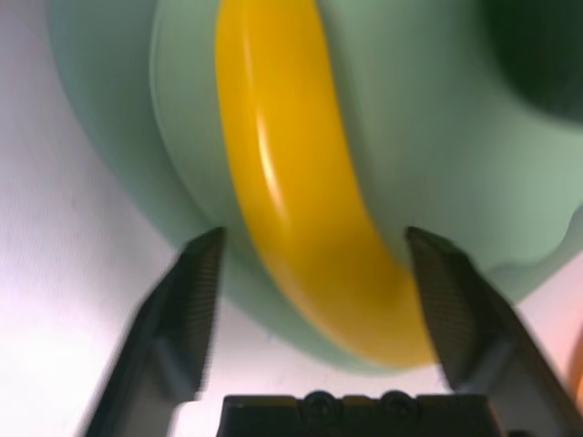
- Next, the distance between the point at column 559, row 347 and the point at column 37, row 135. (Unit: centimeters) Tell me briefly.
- Best guess: 24.0 cm.
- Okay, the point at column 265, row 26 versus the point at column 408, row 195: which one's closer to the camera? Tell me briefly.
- Closer: the point at column 265, row 26
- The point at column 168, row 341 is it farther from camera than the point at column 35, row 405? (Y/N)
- N
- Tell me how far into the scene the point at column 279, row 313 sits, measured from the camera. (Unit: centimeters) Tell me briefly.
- Depth: 15.8 cm.
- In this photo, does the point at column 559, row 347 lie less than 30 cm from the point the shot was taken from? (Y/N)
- Y
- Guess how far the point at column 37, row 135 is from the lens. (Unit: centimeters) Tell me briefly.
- 12.8 cm from the camera.
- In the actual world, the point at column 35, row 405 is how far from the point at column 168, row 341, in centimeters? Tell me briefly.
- roughly 12.6 cm
